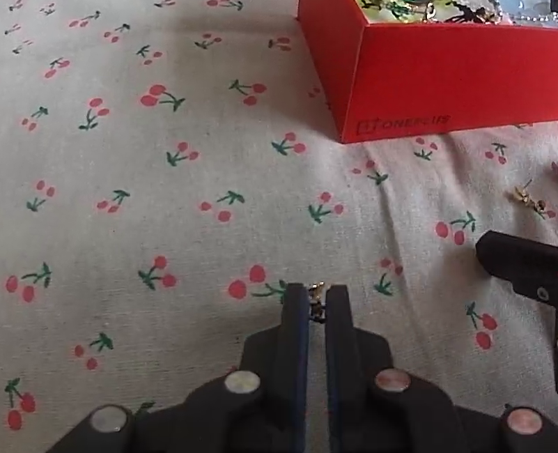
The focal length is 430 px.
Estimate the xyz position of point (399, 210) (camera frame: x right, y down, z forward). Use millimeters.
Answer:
(43, -6, 150)

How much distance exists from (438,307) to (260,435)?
0.083m

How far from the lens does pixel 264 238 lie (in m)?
0.142

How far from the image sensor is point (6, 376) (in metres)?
0.116

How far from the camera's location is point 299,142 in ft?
0.524

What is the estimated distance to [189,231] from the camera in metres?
0.142

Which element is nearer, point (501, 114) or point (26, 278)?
point (26, 278)

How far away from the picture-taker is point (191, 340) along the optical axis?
0.416 ft

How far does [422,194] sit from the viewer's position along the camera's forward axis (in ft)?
0.506

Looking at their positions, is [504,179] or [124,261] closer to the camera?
[124,261]

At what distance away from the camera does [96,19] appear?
0.643 ft

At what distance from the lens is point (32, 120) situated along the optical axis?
6.39 inches

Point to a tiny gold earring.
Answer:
[317, 291]

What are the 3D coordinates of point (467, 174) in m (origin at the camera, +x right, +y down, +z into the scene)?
(0.076, -0.020, 0.160)

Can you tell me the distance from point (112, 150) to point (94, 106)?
0.027 m

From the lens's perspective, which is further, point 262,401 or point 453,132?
point 453,132

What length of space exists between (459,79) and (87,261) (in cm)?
14.9

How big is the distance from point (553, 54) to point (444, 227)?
0.085 m
